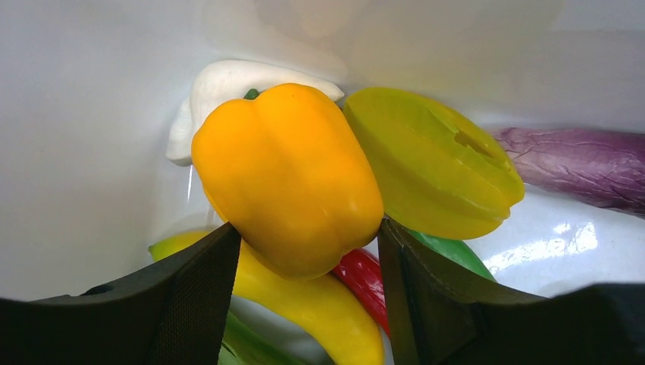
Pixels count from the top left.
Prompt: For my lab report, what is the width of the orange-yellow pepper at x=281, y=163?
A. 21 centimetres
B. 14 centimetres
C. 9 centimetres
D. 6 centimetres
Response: D

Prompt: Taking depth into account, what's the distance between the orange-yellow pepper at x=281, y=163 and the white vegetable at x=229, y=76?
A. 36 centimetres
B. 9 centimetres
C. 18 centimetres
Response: B

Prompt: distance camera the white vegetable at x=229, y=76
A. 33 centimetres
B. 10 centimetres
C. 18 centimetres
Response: C

